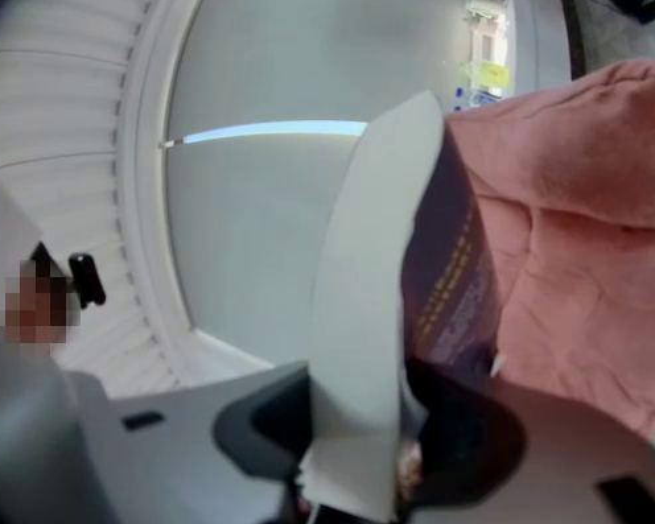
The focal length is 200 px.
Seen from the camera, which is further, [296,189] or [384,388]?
[296,189]

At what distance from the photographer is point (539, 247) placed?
0.817ft

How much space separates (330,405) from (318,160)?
1.002 m

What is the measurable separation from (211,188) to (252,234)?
0.433 meters

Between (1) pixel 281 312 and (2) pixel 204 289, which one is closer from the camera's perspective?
(1) pixel 281 312

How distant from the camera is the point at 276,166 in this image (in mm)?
1002

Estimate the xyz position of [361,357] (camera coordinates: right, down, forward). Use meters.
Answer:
(0.013, 0.041, 0.079)

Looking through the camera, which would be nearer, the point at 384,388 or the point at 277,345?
the point at 384,388

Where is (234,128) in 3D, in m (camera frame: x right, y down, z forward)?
(-0.563, -0.763, 1.016)

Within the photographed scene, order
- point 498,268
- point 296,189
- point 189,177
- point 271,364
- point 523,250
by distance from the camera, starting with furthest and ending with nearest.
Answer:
point 271,364 → point 189,177 → point 296,189 → point 498,268 → point 523,250

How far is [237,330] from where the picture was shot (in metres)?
1.594

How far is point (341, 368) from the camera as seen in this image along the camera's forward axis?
0.082 meters

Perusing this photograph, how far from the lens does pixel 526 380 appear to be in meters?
0.209

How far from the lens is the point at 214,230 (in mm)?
1309

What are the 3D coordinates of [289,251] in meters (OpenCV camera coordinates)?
(-0.215, -0.060, 1.142)

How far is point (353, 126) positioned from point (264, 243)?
794 mm

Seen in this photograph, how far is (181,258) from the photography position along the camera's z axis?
156.8cm

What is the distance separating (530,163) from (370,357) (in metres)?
0.271

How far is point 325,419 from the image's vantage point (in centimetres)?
8.4

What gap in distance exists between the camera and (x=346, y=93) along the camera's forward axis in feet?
2.487

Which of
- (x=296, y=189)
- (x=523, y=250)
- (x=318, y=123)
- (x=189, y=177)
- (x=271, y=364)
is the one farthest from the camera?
(x=271, y=364)

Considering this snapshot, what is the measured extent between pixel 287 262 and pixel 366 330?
1.122 meters

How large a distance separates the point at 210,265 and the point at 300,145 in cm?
108.1
